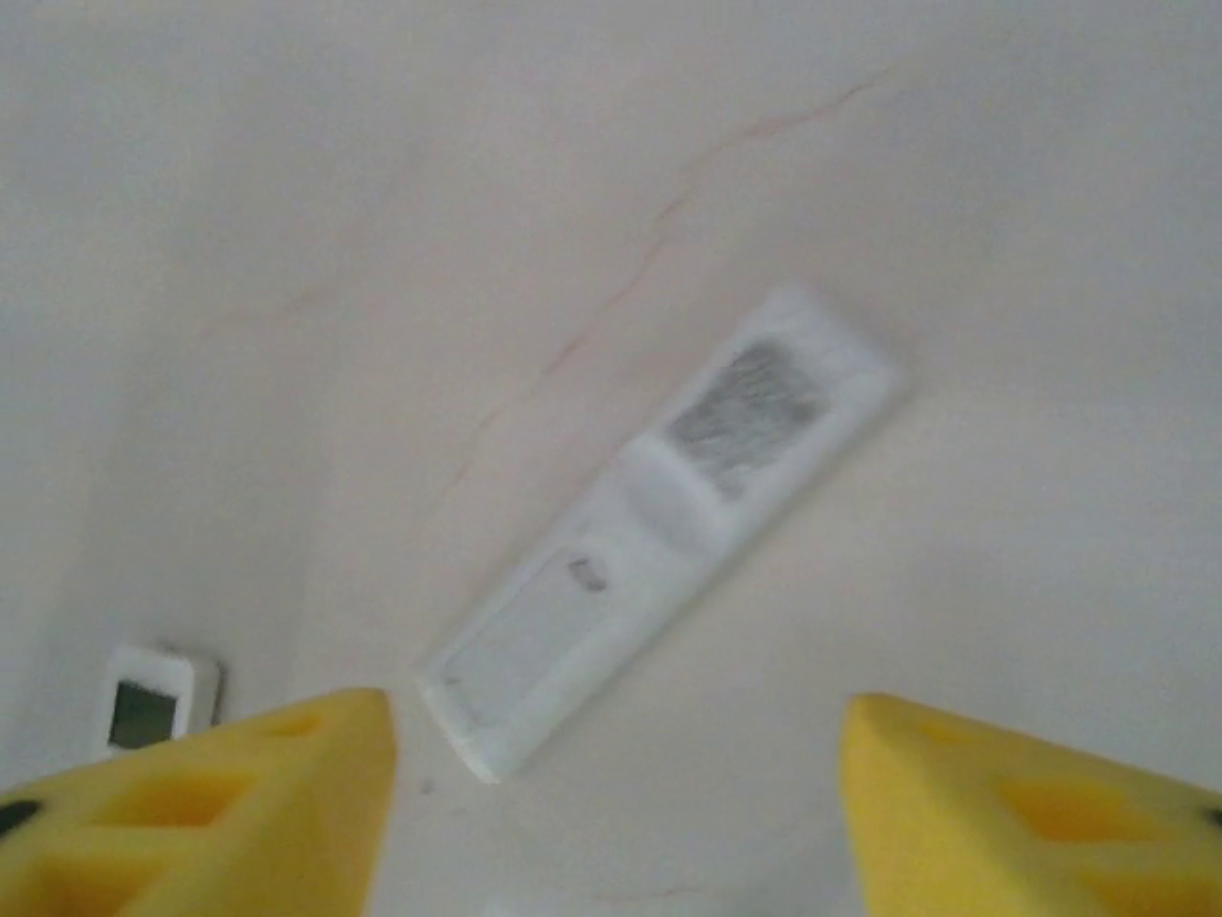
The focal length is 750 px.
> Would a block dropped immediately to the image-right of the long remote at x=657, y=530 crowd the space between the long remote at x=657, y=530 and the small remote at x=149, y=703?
No.
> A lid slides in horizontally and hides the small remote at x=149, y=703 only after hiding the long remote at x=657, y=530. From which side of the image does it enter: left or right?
Right.
